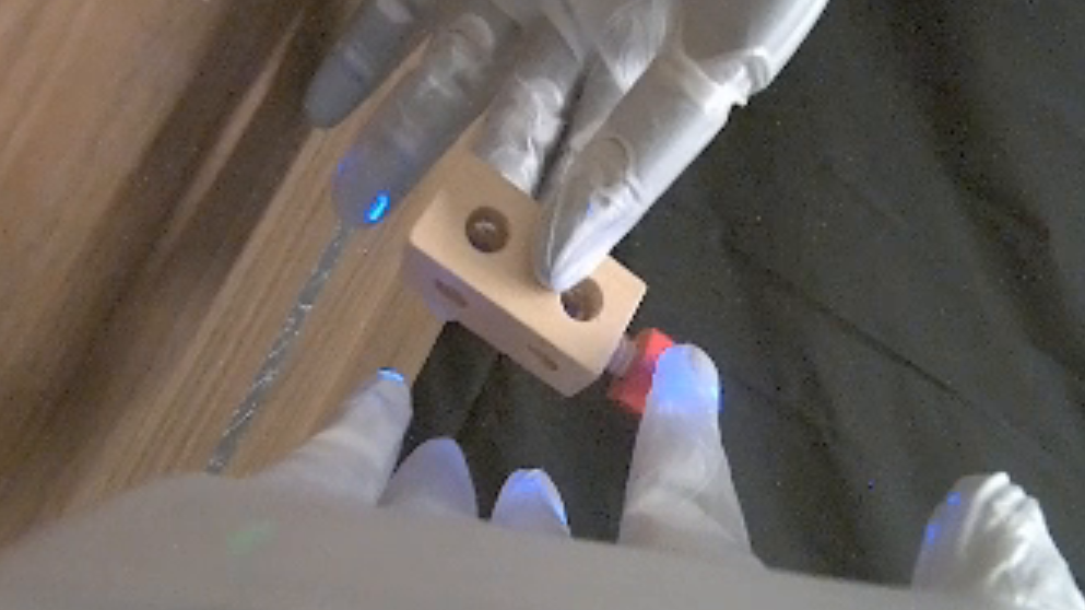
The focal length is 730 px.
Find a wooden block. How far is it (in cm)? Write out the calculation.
Location: (552, 332)
Opposite edges: (423, 212), (613, 351)
Size in pixels = √((613 − 423)² + (351 − 212)²) = 235 px
True size ≈ 6.1 cm
Depth = focal length × true size / size in pixels = 730 × 6.1 / 235 = 18.9 cm
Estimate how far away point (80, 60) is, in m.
0.17
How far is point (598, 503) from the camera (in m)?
0.61
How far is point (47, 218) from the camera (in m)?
0.18
